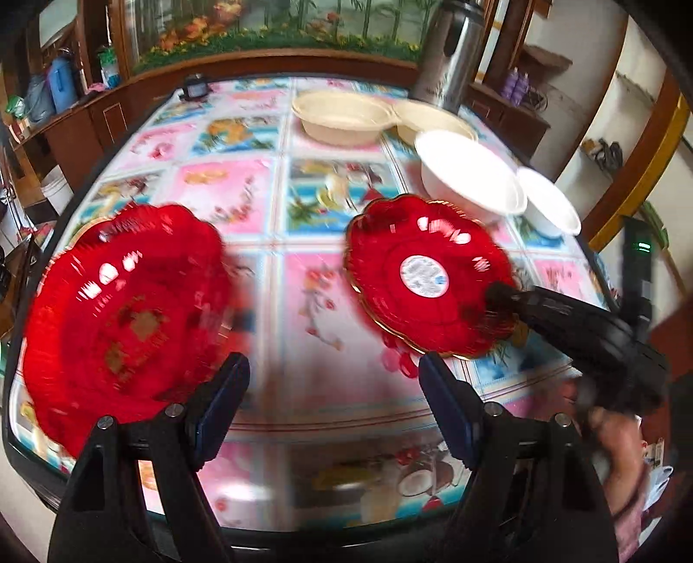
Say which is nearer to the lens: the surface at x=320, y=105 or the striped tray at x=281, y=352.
No striped tray in view.
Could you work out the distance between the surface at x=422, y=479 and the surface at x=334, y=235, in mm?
213 mm.
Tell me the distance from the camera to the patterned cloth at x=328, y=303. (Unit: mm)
204 mm.
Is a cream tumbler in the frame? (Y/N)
N.
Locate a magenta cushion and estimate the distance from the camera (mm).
Magenta cushion not visible.
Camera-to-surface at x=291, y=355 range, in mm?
179 mm.
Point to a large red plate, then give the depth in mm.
x=126, y=312, 175 mm
